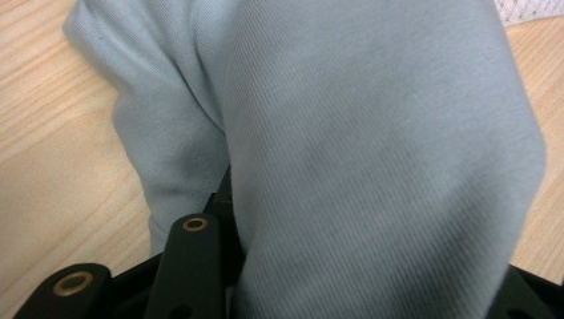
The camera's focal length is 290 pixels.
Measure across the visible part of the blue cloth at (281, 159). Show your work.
Actual size: about 11.7 cm
Edge pixels: (132, 159), (544, 159)
Size in the image = 544 - 132 = 412 px
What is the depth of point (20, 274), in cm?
10.1
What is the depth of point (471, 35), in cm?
6.9
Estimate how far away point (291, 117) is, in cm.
7.0
